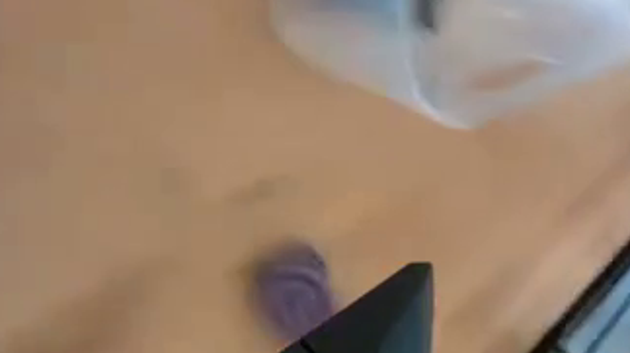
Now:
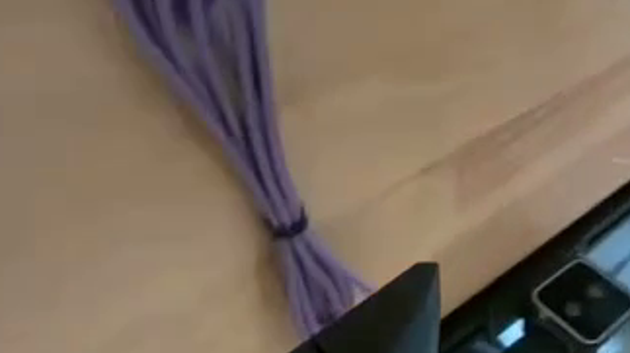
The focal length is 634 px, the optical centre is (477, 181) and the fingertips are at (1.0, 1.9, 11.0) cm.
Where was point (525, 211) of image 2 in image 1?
[515, 328]
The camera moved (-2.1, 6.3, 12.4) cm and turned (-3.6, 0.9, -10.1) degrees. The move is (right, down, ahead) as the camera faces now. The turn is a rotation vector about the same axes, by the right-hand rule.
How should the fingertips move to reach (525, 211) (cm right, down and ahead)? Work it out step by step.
Match in image 1: (515, 328)
Lens distortion: small
With the camera's turn undone = (515, 328) rotated by (3.6, -0.9, 10.1) degrees = (482, 290)
Disparity in y = 290 − 211 = 79 px
Pixels from centre = 290 − 181 = 109 px
Depth = (focal length × move down − pixels from centre × move ahead) ÷ disparity = (634 × 6.3 − 109 × 12.4) ÷ 79 = (3994.2 − 1351.6) ÷ 79 = 2642.6 ÷ 79 = 33.5 cm
Right of the camera = (x − centre x) × depth ÷ focal length = (525 − 477) × 33.5 ÷ 634 = 2.5 cm
Down from the camera = (y − centre y) × depth ÷ focal length = (211 − 181) × 33.5 ÷ 634 = 1.6 cm
Offset = (right, down, depth) − fingertips = (2.5, 1.6, 33.5) − (1.0, 1.9, 11.0) = (1.5, -0.3, 22.5) cm
Between the fingers? no
